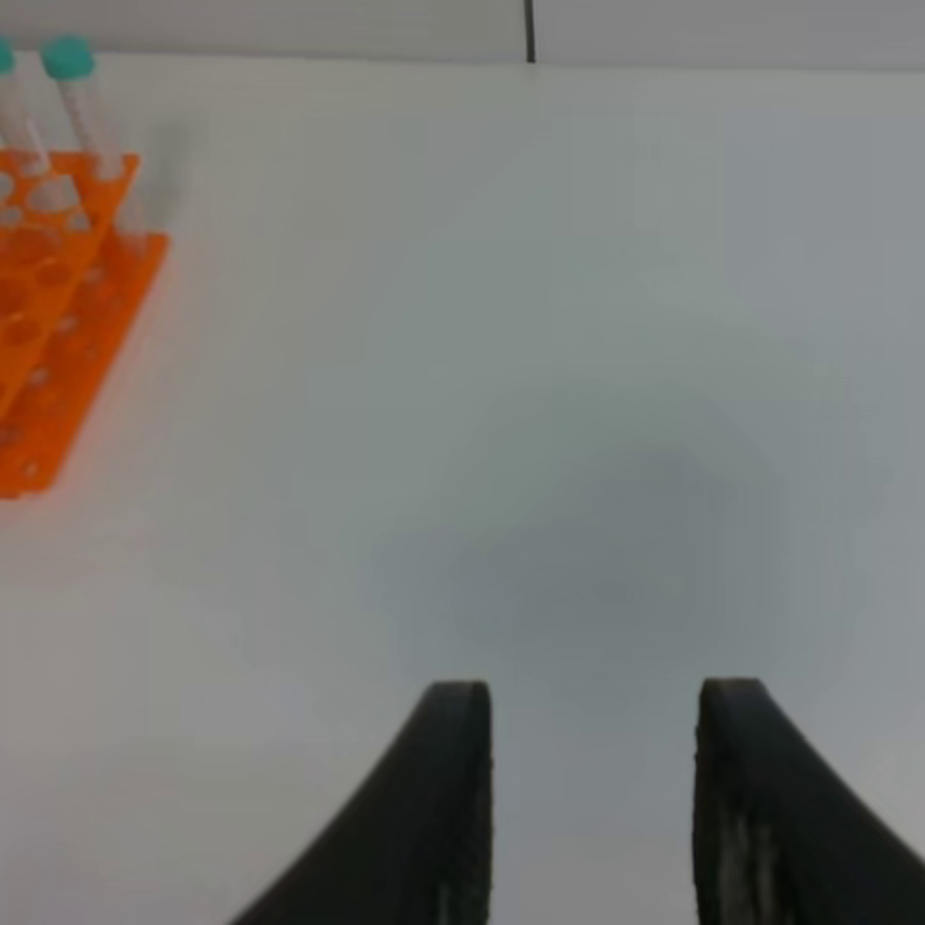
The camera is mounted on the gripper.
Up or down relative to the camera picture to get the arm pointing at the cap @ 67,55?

up

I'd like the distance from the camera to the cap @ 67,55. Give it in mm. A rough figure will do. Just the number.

456

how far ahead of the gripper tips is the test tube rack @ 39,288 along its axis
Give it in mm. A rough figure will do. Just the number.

346

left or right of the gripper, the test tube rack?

left

